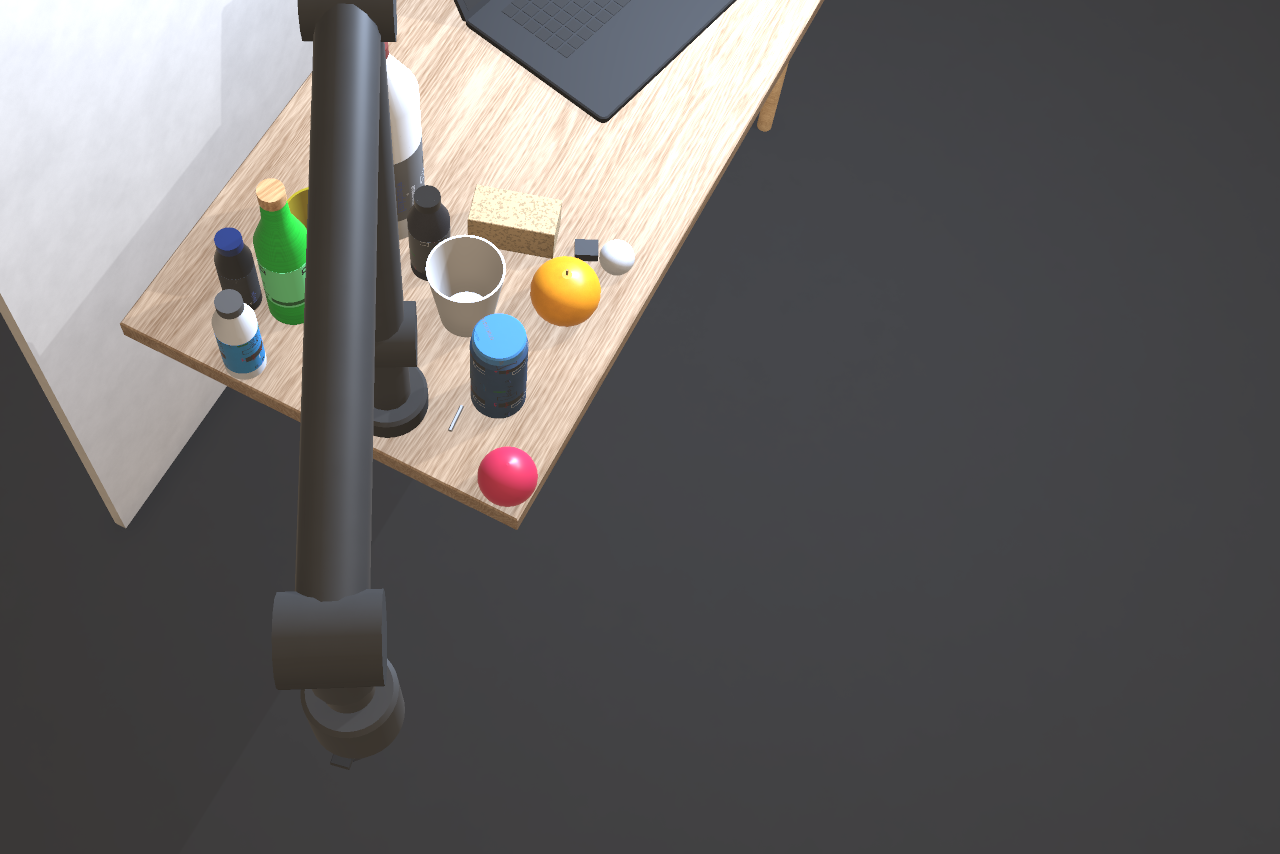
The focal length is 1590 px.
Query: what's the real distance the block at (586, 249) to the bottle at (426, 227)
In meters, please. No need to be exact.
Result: 0.2 metres.
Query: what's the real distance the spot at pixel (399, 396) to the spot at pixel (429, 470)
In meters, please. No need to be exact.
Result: 0.1 metres.
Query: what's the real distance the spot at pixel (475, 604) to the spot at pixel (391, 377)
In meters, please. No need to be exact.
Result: 0.9 metres.
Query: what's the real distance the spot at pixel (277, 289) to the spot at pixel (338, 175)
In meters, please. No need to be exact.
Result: 0.6 metres.
